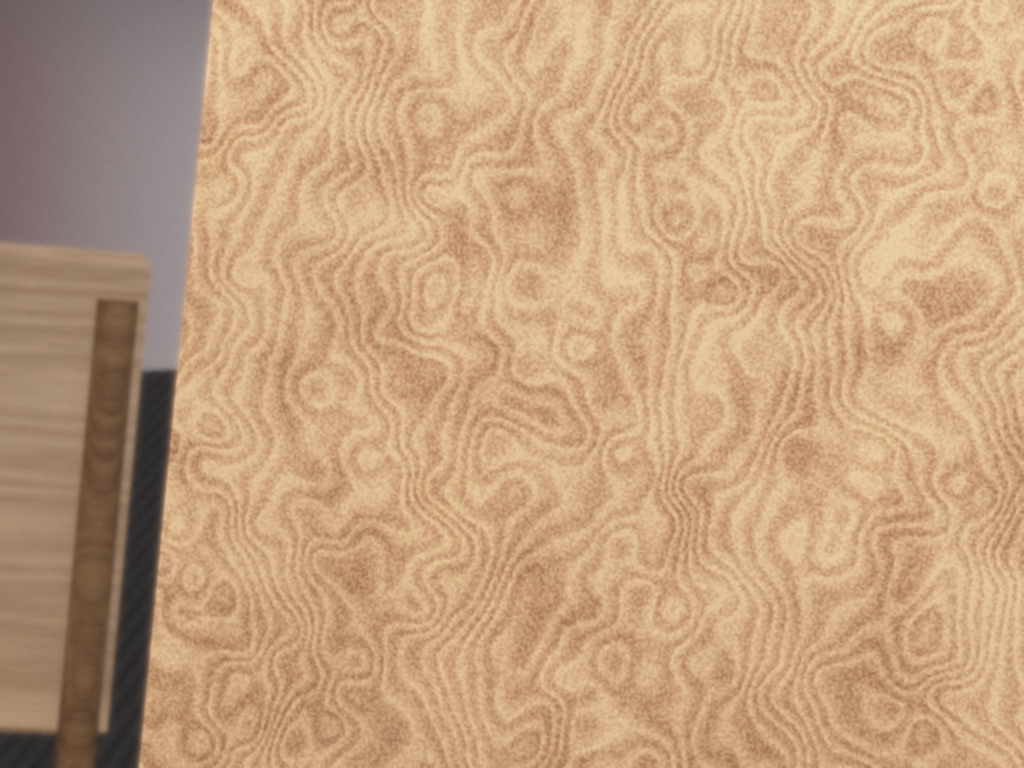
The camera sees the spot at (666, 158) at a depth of 63.4 cm.
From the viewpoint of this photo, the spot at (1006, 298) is 62.1 cm away.
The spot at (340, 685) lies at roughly 66.6 cm from the camera.
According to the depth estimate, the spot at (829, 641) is 63.9 cm from the camera.
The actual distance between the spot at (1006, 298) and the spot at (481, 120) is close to 10.3 cm.
